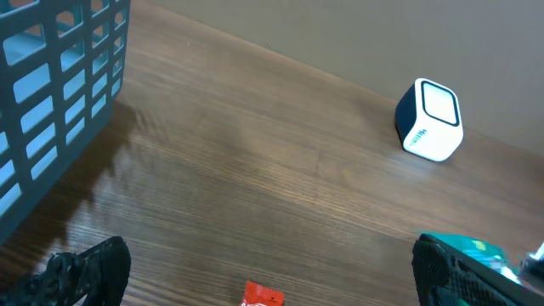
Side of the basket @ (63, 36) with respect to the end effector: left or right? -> left
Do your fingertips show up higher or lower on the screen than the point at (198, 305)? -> higher
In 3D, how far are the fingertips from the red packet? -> 6 inches
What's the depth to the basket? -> 6 inches
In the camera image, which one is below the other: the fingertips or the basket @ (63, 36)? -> the fingertips
